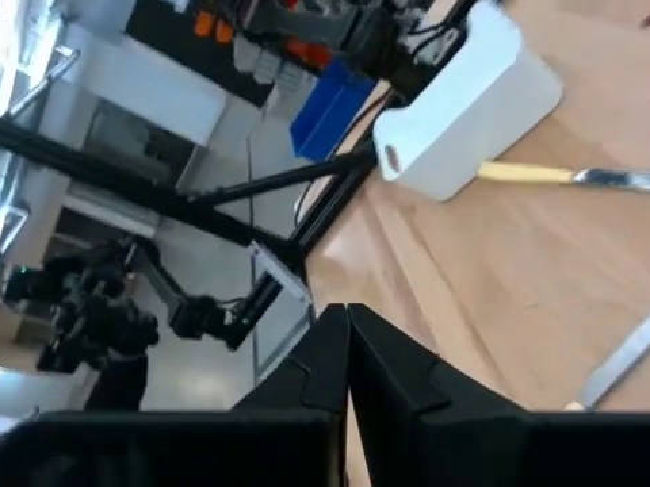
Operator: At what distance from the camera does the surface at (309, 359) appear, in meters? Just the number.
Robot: 0.073
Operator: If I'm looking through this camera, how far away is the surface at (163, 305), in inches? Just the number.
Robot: 35.0
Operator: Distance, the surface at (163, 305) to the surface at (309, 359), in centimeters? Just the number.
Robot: 89.0
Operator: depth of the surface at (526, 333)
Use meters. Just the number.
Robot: 0.392
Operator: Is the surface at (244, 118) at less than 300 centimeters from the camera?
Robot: No
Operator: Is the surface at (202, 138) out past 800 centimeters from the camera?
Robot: No
